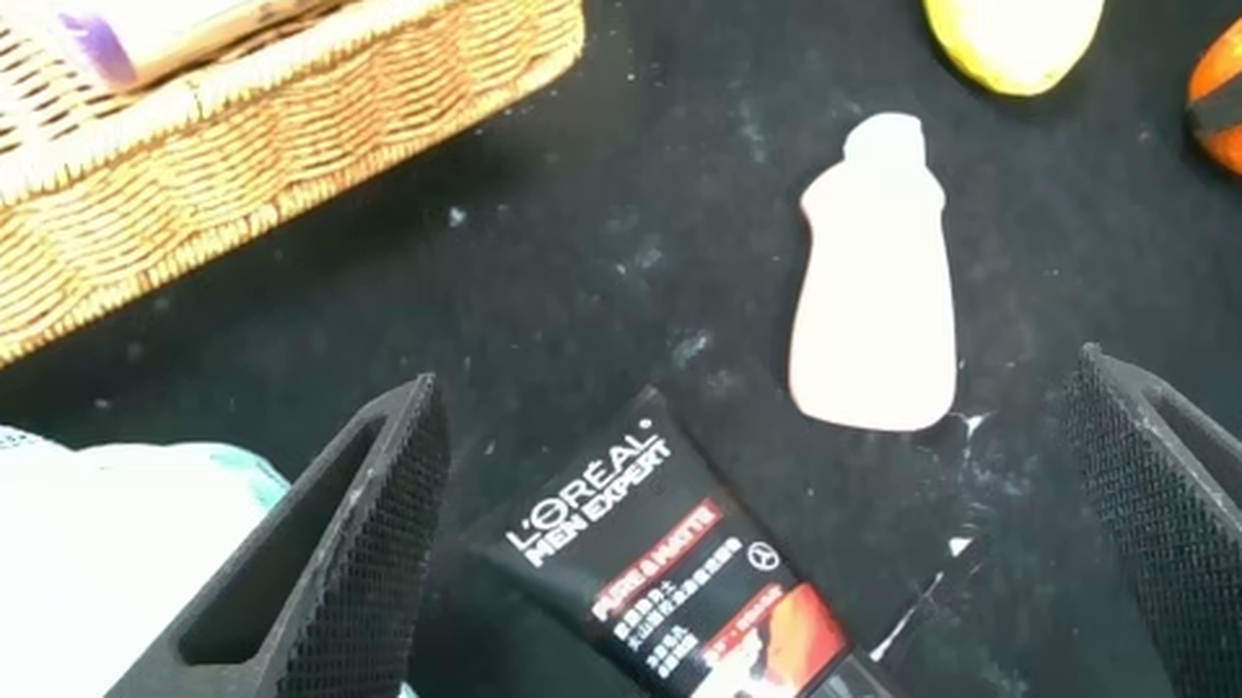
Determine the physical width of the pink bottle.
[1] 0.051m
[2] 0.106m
[1]
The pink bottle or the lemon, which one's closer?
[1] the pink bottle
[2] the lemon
[1]
